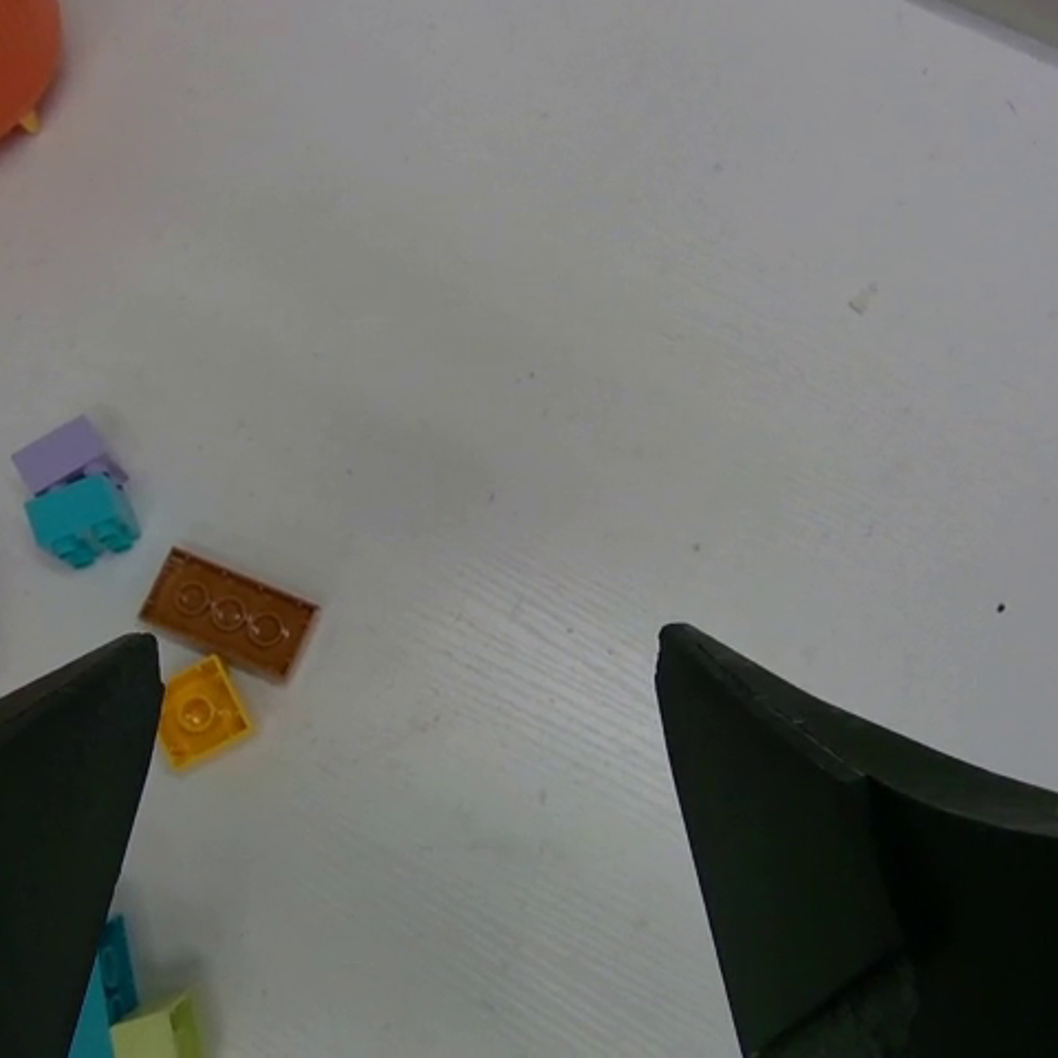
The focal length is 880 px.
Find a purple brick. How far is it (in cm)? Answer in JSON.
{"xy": [69, 452], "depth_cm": 33.5}
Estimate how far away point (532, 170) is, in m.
0.411
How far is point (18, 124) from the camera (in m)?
0.396
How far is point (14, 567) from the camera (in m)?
0.353
